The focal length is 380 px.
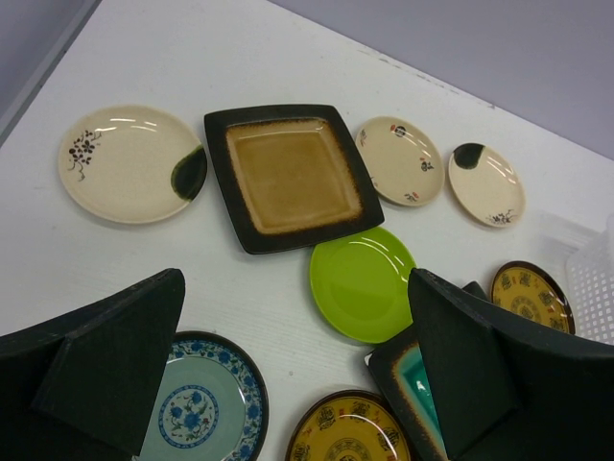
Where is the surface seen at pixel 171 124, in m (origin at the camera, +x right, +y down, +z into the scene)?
(-0.165, -0.132, 0.444)

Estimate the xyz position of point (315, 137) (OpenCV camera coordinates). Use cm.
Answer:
(0.7, -13.3, 51.1)

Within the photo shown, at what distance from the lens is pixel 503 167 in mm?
623

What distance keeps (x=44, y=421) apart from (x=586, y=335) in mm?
644

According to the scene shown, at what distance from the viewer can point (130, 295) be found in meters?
0.11

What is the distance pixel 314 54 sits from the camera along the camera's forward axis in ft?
1.91

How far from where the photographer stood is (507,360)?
0.08 m

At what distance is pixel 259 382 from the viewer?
36.9 cm

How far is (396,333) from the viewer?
445 mm

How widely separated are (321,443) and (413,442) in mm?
99

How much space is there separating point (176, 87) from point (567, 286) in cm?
64.3

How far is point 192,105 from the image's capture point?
1.556 feet

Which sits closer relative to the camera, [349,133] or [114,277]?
[114,277]

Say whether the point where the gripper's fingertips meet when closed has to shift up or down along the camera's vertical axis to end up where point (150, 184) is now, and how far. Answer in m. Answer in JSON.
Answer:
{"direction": "up", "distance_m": 0.072}

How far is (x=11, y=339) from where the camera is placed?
0.258ft

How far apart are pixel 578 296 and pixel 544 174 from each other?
0.758 ft

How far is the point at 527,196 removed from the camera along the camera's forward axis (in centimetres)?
63.0

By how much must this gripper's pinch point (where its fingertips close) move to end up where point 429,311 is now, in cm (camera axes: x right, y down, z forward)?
(4.6, 0.9, -2.5)

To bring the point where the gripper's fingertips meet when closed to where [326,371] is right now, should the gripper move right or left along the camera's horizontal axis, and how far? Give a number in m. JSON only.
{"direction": "right", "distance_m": 0.024}

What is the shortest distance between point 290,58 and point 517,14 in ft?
1.14

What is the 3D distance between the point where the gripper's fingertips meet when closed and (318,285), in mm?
288

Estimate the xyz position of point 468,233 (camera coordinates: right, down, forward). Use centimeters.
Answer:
(23.5, -0.3, 55.3)

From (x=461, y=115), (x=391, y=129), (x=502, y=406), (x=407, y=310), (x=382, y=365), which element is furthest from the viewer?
(x=461, y=115)

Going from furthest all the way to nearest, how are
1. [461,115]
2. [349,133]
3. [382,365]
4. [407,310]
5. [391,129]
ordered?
1. [461,115]
2. [391,129]
3. [349,133]
4. [407,310]
5. [382,365]

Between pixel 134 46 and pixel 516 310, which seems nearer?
pixel 134 46

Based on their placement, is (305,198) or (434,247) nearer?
(305,198)

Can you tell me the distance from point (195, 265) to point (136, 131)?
17.3cm
